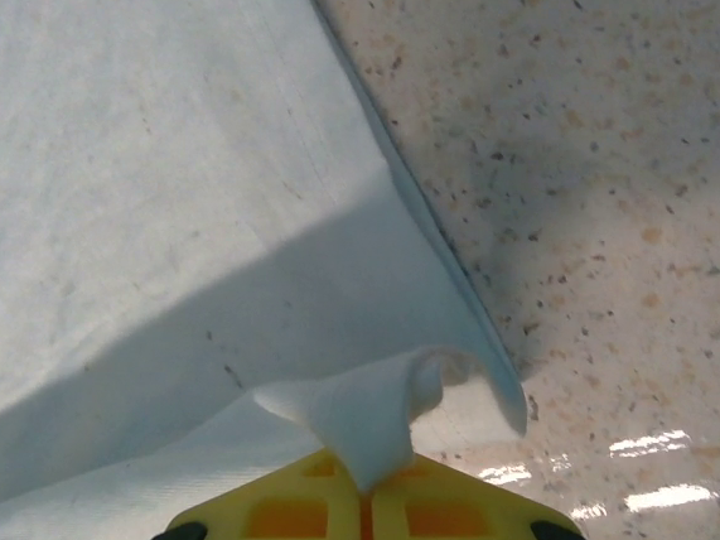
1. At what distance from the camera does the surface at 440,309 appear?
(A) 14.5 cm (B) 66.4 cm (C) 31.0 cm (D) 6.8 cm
A
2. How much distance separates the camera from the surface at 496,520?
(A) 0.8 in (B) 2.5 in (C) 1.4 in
B
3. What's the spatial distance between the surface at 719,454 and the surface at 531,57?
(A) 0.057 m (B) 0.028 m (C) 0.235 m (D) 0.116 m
D
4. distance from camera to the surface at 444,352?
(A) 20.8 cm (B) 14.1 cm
B
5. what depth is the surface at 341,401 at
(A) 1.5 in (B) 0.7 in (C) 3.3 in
C
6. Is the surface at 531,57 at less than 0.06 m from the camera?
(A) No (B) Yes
A
